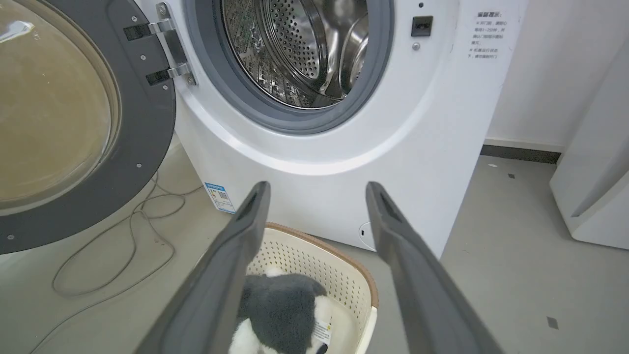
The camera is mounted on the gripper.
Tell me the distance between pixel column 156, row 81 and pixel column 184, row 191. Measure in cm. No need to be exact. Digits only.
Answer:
55
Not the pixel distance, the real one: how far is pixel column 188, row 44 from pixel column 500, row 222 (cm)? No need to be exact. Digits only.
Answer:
81
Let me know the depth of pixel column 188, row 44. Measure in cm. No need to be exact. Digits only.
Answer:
43
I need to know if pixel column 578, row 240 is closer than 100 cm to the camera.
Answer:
yes
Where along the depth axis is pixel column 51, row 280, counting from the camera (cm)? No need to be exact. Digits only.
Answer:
63
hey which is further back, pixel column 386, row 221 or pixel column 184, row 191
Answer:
pixel column 184, row 191
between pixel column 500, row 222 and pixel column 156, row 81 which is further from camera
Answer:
pixel column 500, row 222
